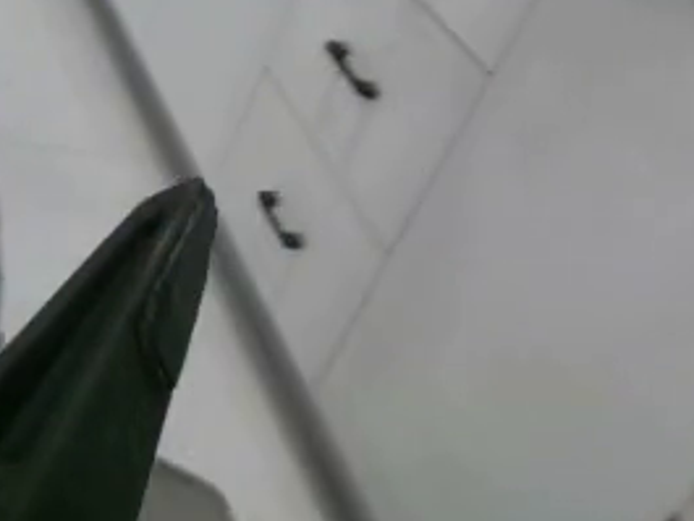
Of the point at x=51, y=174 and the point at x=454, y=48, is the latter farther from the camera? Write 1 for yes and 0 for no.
0

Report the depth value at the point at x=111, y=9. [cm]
Roughly 168.1 cm

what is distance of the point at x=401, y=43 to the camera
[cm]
Roughly 93.5 cm

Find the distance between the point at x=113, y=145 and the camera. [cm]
Roughly 140.3 cm

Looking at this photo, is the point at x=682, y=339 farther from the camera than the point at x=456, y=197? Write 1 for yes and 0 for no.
0

